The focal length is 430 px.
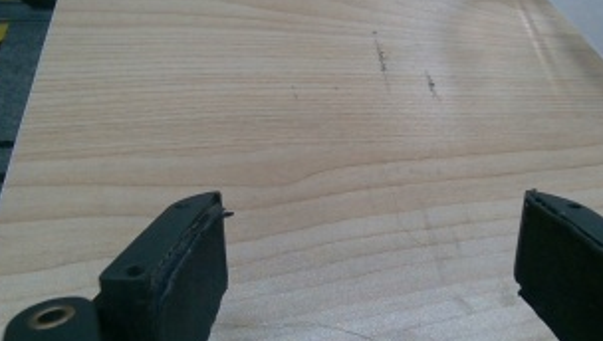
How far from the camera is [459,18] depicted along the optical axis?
22.0 centimetres

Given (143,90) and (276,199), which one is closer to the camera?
(276,199)

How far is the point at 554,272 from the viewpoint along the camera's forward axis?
0.082m

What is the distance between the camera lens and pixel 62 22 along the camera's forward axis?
0.199m

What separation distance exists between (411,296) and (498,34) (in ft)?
0.496

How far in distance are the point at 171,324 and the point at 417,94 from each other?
0.149 metres

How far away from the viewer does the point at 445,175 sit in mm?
161

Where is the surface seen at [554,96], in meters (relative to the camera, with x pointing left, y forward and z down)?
(-0.116, 0.191, -0.034)

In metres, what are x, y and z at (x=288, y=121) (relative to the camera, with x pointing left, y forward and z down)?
(0.005, 0.173, -0.019)

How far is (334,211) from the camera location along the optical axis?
0.150 meters

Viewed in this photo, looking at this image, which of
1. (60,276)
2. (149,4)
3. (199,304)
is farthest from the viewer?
(149,4)

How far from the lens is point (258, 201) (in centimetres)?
15.0

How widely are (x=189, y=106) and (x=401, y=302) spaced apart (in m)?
0.110

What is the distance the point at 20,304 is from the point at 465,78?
0.188 metres

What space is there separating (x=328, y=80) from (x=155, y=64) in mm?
73

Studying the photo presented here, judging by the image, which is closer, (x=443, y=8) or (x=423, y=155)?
(x=423, y=155)

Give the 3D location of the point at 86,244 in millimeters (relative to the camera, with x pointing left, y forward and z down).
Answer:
(68, 138, 24)

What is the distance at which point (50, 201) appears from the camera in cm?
14.6

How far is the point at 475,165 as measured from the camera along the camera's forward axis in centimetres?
16.5

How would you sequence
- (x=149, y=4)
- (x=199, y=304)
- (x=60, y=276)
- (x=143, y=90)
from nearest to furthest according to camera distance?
(x=199, y=304), (x=60, y=276), (x=143, y=90), (x=149, y=4)

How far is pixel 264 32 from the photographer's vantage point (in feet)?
0.668

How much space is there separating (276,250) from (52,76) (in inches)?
4.68

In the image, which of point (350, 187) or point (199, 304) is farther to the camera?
point (350, 187)
